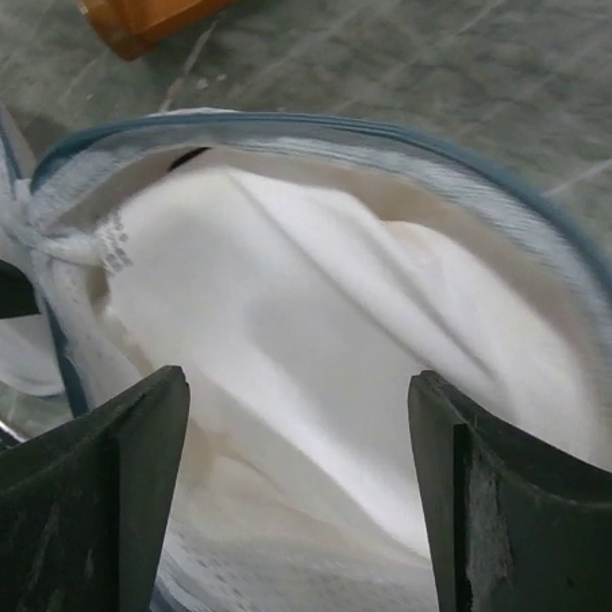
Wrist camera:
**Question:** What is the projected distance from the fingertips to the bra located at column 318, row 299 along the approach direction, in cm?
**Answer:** 3.1 cm

